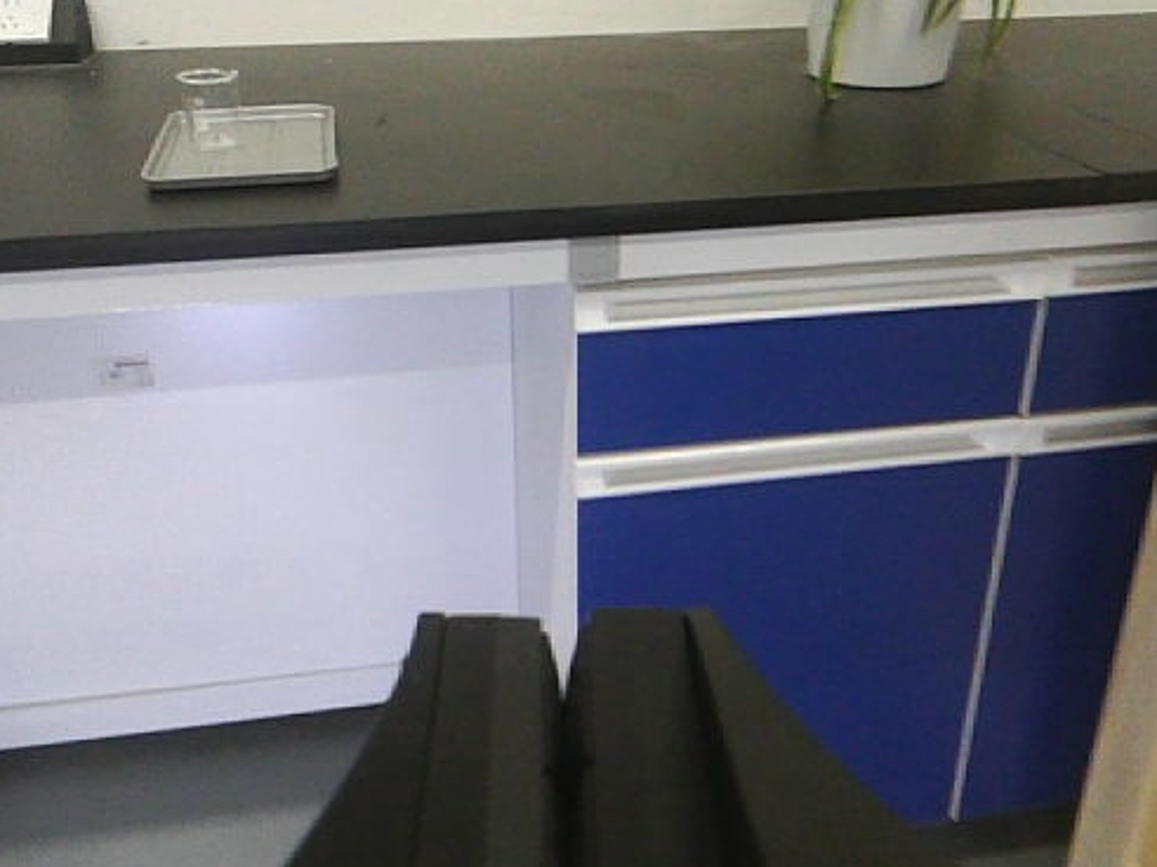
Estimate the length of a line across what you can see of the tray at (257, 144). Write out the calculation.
Actual size ≈ 14.9 cm
Endpoints: (152, 152), (333, 140)
Size in the image = √((333 - 152)² + (152 - 140)²) = 181 px
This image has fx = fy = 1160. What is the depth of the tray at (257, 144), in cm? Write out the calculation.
Distance = focal length × actual size / size in the image = 1160 × 14.9 / 181 = 95.5 cm
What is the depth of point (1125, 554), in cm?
111.9
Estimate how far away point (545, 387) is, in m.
1.07
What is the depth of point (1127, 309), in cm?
101.0
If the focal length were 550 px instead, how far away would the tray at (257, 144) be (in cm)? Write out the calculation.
Distance = focal length × actual size / size in the image = 550 × 14.9 / 181 = 45.3 cm
